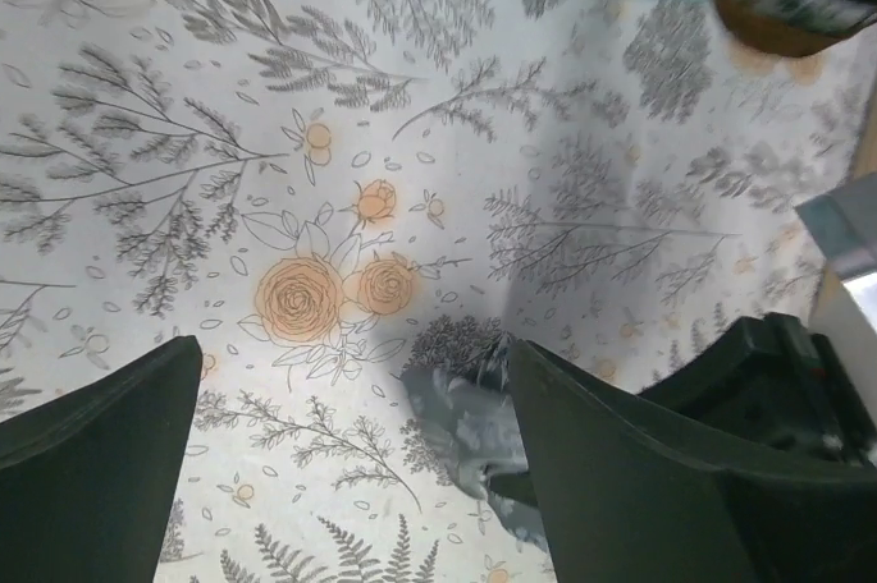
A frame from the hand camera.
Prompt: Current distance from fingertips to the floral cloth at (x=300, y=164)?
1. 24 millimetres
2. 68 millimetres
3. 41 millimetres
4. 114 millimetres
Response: 4

